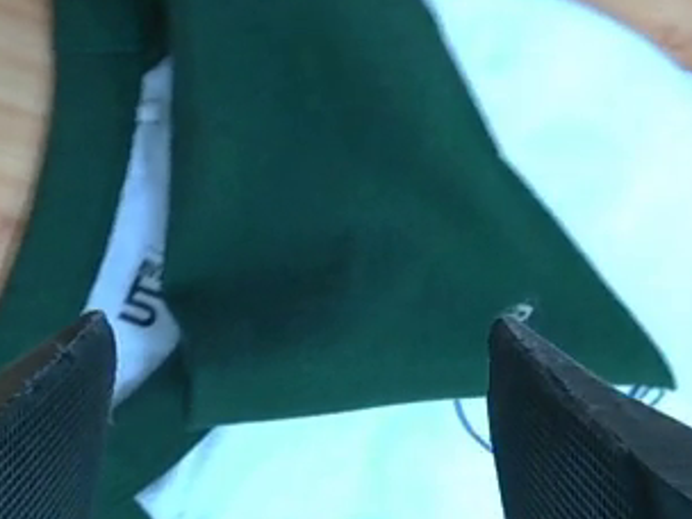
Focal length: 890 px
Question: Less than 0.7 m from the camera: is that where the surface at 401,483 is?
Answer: yes

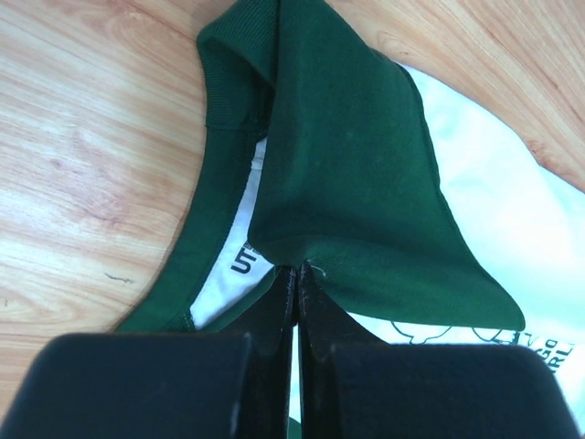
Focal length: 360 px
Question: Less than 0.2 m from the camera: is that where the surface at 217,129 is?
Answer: yes

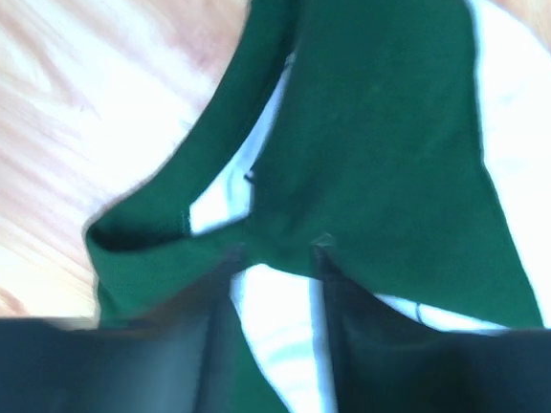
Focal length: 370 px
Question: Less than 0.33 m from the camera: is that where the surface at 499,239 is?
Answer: yes

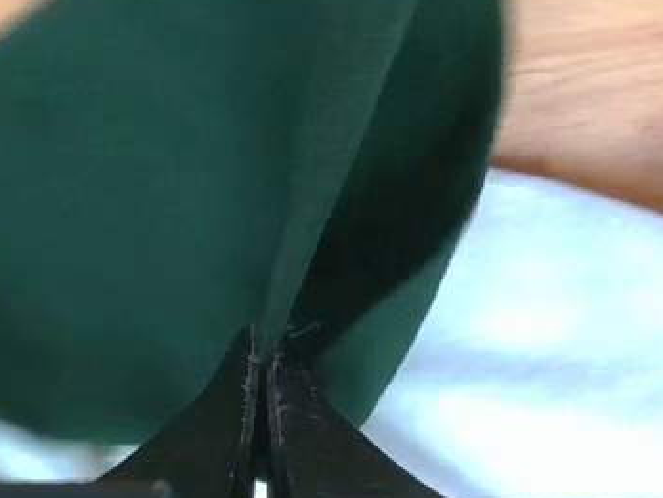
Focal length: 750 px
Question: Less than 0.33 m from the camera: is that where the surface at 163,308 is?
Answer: yes

